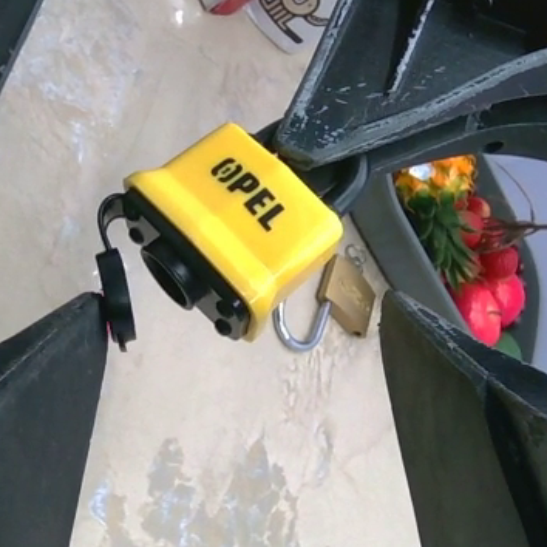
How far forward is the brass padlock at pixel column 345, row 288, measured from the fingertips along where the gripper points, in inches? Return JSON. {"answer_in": 9.2}
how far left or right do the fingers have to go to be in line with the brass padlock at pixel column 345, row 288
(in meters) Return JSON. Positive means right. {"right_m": 0.089}
